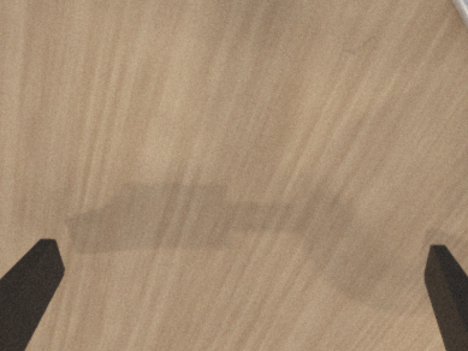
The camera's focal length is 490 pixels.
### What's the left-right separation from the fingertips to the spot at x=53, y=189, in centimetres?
left by 4.6cm

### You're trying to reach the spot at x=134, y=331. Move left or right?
left

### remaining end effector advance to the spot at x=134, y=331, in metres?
0.007m

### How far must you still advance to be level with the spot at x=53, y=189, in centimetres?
0.5cm

